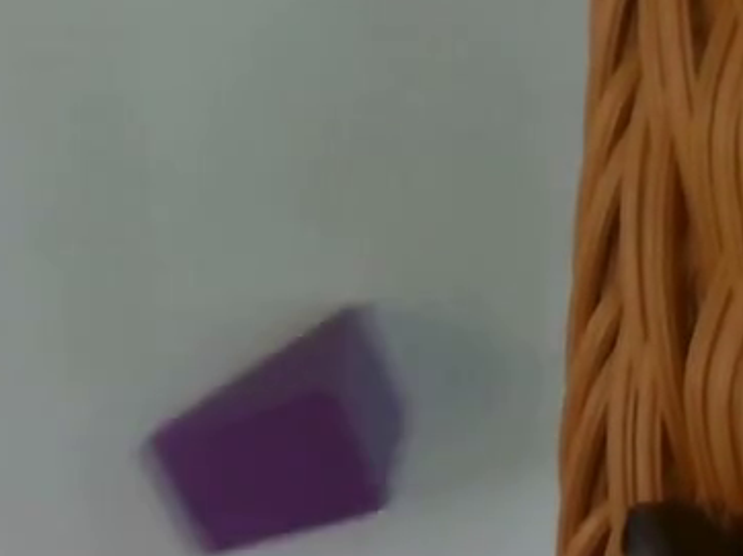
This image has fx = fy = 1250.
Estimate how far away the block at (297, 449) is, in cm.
25.9
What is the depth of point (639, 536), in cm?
11.0
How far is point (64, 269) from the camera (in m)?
0.247
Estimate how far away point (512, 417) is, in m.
0.302
